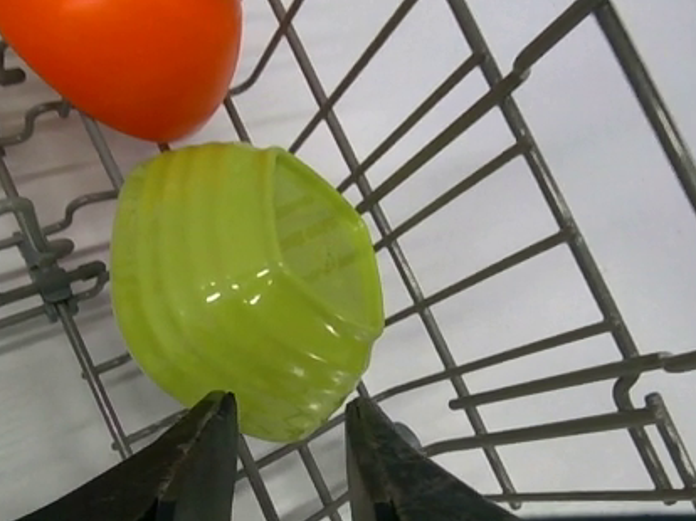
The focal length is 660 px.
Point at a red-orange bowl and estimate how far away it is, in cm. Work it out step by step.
Pixel: (103, 15)
Edge pixels: (0, 33), (241, 33)
Size in the image = 241 - 0 = 241 px
Real size: about 7.7 cm
Depth = focal length * real size / size in the image = 660 * 7.7 / 241 = 21.1 cm
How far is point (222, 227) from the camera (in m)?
0.194
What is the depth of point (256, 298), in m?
0.191
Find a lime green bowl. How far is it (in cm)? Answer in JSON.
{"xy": [246, 284], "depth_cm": 19.0}
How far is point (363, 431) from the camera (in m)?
0.117
